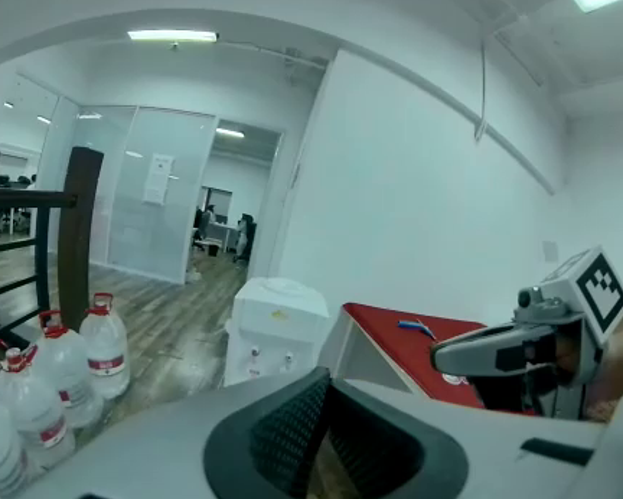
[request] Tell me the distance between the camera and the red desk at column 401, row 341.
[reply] 765 millimetres
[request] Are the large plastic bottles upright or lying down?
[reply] Upright
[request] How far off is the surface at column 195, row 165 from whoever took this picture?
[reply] 2761 millimetres
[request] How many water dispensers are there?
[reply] One
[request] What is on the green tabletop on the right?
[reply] The tabletop on the right is red, not green, and a blue item is lying on it.
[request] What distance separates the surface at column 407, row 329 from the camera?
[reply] 902 millimetres
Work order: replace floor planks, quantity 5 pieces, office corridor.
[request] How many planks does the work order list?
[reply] 5 pieces
